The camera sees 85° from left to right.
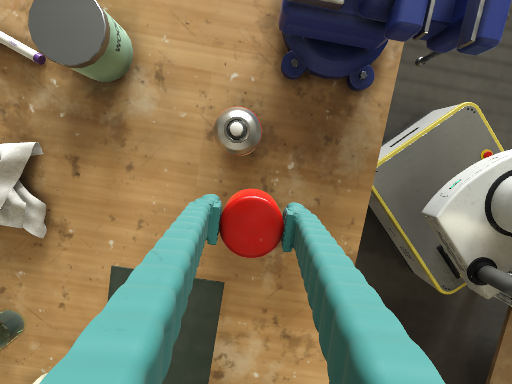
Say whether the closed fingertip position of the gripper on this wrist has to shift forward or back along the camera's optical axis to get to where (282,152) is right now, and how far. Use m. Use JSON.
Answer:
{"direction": "forward", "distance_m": 0.220}

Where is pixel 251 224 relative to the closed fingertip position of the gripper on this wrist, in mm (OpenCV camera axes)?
(0, 0, -29)

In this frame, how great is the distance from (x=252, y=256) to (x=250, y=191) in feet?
0.219

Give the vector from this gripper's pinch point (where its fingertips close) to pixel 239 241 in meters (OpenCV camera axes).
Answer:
(-0.011, 0.017, -0.027)

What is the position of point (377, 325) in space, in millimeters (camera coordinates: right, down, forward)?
(42, 47, 98)

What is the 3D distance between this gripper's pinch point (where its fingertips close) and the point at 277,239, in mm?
40

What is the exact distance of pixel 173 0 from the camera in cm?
48.4

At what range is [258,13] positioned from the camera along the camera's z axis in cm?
49.0

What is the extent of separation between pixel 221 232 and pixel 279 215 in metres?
0.059

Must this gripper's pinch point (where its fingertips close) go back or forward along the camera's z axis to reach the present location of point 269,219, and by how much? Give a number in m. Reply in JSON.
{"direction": "back", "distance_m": 0.029}

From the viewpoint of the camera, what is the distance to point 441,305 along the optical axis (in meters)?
1.496

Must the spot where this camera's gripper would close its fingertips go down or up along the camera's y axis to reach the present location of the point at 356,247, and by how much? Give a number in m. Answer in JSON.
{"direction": "down", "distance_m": 0.076}

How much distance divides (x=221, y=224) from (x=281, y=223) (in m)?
0.058

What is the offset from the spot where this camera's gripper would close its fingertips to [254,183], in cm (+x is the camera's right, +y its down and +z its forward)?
(0.2, -4.8, 22.7)

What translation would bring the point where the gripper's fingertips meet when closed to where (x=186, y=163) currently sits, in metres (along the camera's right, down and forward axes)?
(-0.124, -0.084, 0.219)

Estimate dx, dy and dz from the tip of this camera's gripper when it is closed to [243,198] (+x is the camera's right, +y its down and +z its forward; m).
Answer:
(-0.007, -0.025, -0.031)

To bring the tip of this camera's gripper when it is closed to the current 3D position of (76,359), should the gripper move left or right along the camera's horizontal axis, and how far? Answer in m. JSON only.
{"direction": "left", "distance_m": 0.039}

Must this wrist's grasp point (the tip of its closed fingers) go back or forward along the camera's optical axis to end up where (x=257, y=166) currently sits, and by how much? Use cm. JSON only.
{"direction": "forward", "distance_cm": 22.3}

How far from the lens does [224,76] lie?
19.77 inches

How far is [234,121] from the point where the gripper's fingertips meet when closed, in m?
0.133
